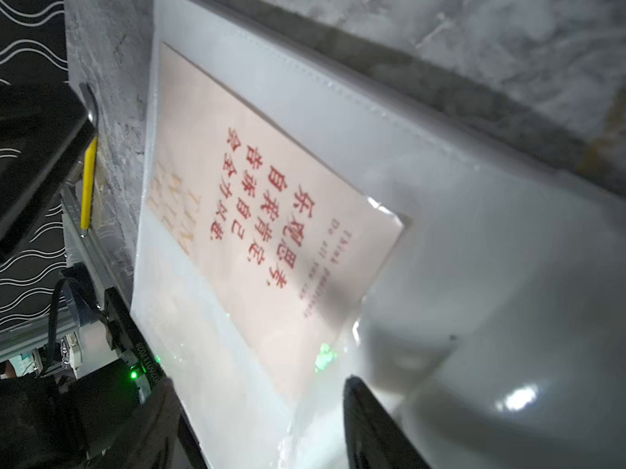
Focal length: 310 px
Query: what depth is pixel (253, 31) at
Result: about 105mm
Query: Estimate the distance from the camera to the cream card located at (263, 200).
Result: about 119mm
